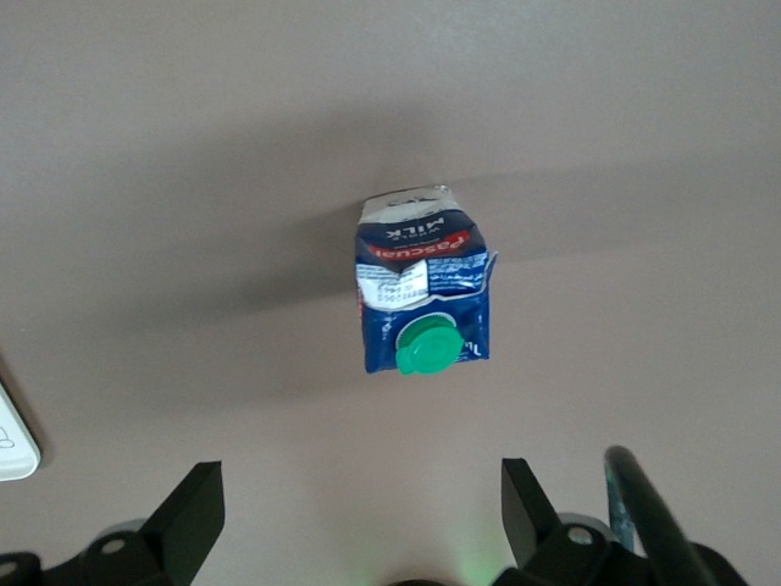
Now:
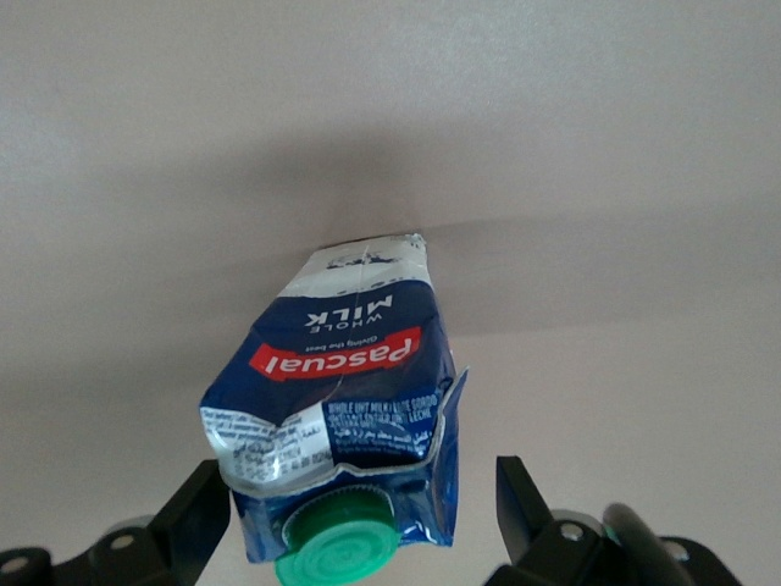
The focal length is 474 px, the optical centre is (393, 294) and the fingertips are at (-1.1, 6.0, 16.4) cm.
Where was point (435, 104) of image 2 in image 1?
[457, 86]
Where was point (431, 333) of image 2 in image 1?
[475, 232]
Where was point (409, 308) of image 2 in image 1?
[457, 222]
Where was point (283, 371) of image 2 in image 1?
[386, 257]
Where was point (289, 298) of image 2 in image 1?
[370, 224]
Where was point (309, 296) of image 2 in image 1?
[382, 222]
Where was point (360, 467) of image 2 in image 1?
[444, 296]
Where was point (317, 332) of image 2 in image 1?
[398, 240]
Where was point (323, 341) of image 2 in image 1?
[404, 243]
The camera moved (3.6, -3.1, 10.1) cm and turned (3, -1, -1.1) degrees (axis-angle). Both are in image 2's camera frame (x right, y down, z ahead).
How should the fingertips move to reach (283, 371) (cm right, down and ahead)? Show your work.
In image 1: (386, 257)
Lens distortion: small
Corrected for the turn = (386, 257) rotated by (-3, 1, 1.1) degrees = (395, 282)
Shift in x = 395 - 283 = 112 px
Pixels from centre = 395 - 393 = 2 px
Depth = (focal length · move right - pixels from centre · move ahead) / shift = (474 · 3.6 - 2 · 10.1) / 112 = (1706.4 - 20.2) / 112 = 1686.2 / 112 = 15.1 cm
Right of the camera = (x - centre x) · depth / focal length = (283 - 393) · 15.1 / 474 = -3.5 cm
Down from the camera = (y - centre y) · depth / focal length = (371 - 294) · 15.1 / 474 = 2.5 cm
From the fingertips = (right, down, depth) - fingertips = (-3.5, 2.5, 15.1) - (-1.1, 6.0, 16.4) = (-2.4, -3.5, -1.3) cm
If I closed now, would that point be between the fingertips? no
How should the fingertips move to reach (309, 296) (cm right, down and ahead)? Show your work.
In image 1: (382, 222)
Lens distortion: small
Corrected for the turn = (382, 222) rotated by (-3, 1, 1.1) degrees = (391, 247)
Shift in x = 391 - 309 = 82 px
Pixels from centre = 391 - 393 = -2 px
Depth = (focal length · move right - pixels from centre · move ahead) / shift = (474 · 3.6 - (-2) · 10.1) / 82 = (1706.4 - (-20.2)) / 82 = 1726.6 / 82 = 21.1 cm
Right of the camera = (x - centre x) · depth / focal length = (309 - 393) · 21.1 / 474 = -3.7 cm
Down from the camera = (y - centre y) · depth / focal length = (296 - 294) · 21.1 / 474 = 0.1 cm
From the fingertips = (right, down, depth) - fingertips = (-3.7, 0.1, 21.1) - (-1.1, 6.0, 16.4) = (-2.6, -5.9, 4.7) cm
If I closed now, would that point be between the fingertips? no
